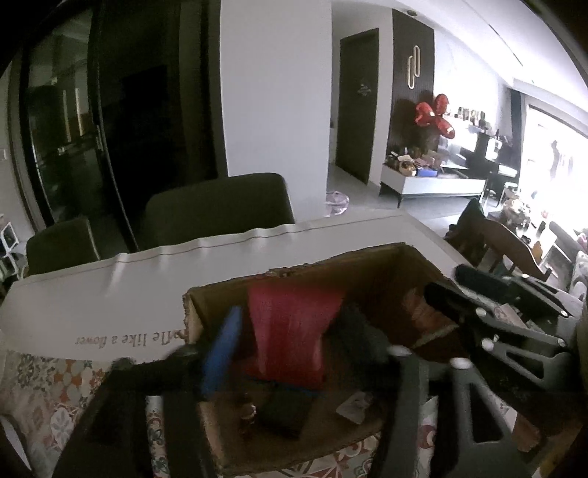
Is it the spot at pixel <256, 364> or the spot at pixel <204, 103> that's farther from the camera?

spot at pixel <204, 103>

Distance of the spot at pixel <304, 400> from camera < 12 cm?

No

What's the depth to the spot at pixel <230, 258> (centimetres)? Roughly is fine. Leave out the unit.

45

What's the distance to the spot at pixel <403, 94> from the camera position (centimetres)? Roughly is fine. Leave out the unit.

179

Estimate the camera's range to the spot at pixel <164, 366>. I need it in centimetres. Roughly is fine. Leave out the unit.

6

